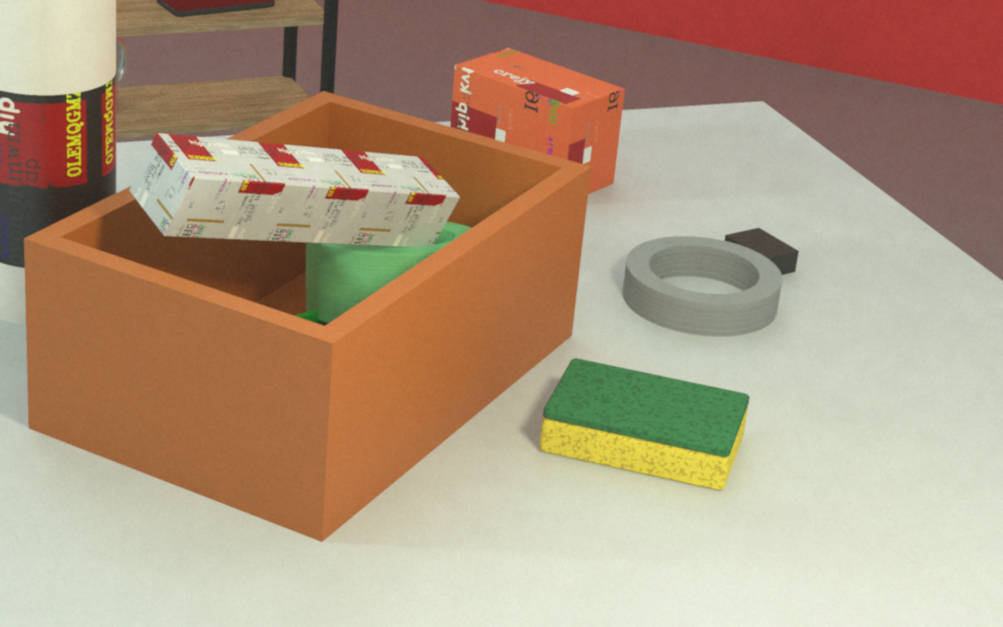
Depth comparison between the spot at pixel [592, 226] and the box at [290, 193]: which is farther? spot at pixel [592, 226]
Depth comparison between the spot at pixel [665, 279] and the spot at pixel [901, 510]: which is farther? spot at pixel [665, 279]
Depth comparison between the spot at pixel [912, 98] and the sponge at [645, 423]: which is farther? spot at pixel [912, 98]
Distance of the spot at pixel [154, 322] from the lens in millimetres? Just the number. 1060
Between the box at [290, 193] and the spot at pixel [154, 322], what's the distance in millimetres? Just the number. 111
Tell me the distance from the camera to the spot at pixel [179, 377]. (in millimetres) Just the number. 1066
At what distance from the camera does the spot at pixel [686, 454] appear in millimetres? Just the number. 1135
